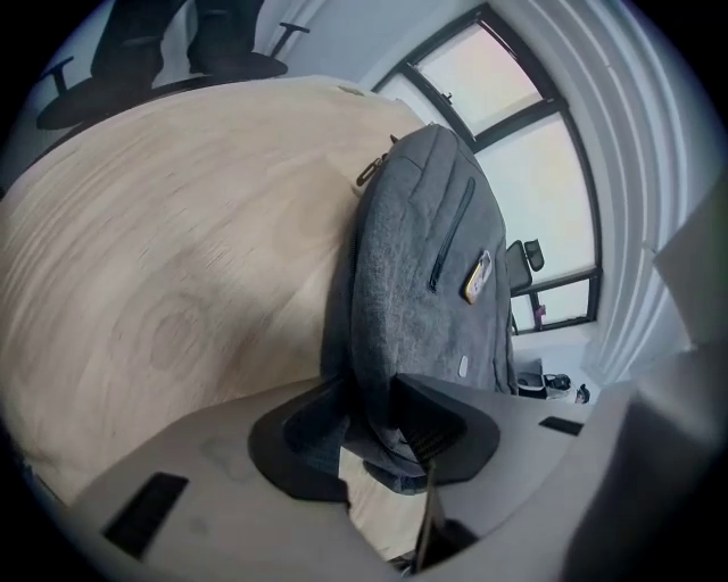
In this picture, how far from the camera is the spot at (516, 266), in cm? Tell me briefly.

From the lens, the spot at (516, 266) is about 129 cm away.

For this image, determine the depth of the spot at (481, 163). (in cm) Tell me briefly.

The range from the camera to the spot at (481, 163) is 104 cm.

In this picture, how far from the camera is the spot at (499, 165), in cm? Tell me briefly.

From the viewpoint of this photo, the spot at (499, 165) is 98 cm away.

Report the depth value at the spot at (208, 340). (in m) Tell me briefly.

The spot at (208, 340) sits 0.08 m from the camera.

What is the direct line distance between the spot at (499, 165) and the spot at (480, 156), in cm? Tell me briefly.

The real-world distance between the spot at (499, 165) and the spot at (480, 156) is approximately 17 cm.

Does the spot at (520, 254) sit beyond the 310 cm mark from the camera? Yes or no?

No.

